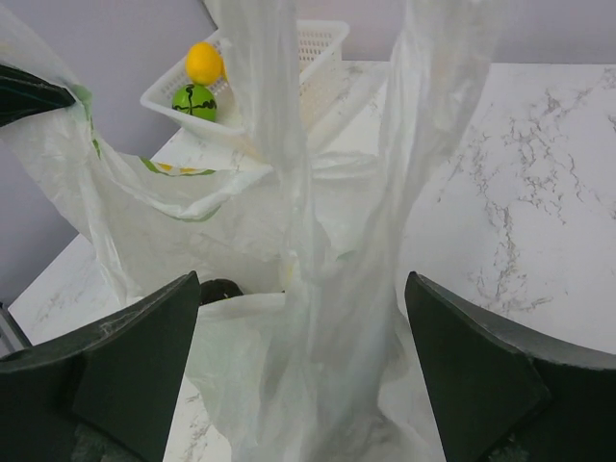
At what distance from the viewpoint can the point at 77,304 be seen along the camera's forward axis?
584 millimetres

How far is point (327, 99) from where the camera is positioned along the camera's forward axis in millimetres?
630

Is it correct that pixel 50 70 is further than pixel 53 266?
No

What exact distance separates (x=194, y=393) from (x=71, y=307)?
1.000 feet

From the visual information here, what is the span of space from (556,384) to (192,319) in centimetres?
11.6

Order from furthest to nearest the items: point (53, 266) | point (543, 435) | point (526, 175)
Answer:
point (53, 266) > point (526, 175) > point (543, 435)

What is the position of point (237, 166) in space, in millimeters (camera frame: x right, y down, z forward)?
(-118, -113, 643)

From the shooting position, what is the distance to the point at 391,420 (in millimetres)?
322

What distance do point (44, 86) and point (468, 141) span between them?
0.453 m

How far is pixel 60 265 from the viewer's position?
66.6 cm

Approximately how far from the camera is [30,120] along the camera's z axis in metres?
0.209

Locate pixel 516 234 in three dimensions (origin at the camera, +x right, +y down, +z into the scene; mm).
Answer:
(217, 2, 387)

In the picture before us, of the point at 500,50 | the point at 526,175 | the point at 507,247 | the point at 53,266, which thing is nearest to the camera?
the point at 507,247

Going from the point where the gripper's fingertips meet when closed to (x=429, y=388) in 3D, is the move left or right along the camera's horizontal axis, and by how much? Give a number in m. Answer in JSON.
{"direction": "right", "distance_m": 0.043}

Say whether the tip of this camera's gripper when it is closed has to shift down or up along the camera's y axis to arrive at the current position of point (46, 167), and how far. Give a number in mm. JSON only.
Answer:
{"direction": "up", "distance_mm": 58}

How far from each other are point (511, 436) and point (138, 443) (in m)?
0.089

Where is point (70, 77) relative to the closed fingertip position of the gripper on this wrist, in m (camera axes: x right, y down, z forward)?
(-0.131, -0.108, 0.061)

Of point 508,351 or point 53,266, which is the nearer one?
point 508,351

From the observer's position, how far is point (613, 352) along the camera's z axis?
29.8 cm

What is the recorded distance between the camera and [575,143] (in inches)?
16.68

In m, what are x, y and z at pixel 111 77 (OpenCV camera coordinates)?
(-0.381, -0.302, 0.727)

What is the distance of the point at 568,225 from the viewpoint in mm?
372

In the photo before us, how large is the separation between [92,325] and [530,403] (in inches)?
3.94

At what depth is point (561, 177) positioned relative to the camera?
40.5 centimetres

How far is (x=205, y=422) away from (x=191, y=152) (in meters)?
0.501

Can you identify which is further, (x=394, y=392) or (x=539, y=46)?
(x=539, y=46)

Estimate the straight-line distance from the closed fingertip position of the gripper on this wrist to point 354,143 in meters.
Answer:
0.448
